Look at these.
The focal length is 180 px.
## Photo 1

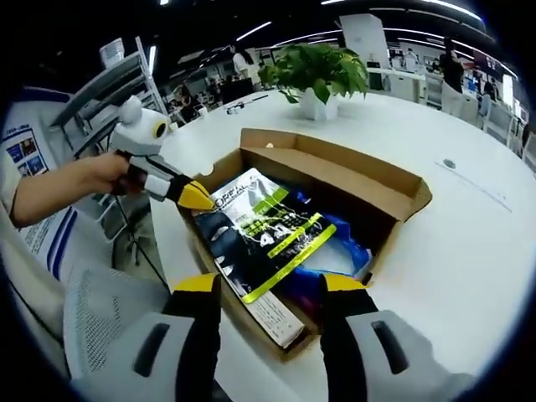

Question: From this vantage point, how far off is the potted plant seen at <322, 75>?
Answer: 0.42 m

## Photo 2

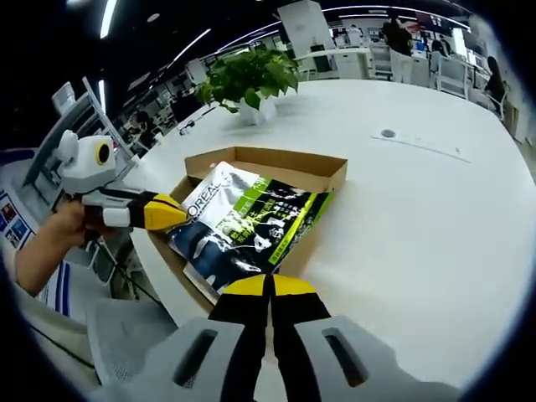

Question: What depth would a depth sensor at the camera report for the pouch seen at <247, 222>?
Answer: 0.16 m

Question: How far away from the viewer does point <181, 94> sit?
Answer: 4.92 m

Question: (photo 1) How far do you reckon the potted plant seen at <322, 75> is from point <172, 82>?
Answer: 6.64 m

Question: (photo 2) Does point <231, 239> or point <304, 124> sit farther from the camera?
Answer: point <304, 124>

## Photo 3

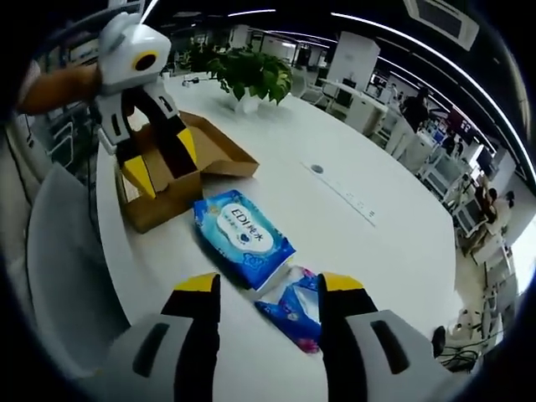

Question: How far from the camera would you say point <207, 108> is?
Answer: 0.71 m

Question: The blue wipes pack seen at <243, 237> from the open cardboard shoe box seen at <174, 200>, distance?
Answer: 0.15 m

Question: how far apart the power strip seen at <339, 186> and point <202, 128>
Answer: 0.47 m

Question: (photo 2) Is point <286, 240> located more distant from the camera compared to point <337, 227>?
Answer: no

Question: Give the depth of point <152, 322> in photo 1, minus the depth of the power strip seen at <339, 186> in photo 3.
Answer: -0.44 m

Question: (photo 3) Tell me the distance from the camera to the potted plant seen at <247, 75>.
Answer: 0.55 m

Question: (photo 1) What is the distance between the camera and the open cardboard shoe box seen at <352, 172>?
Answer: 0.30 m

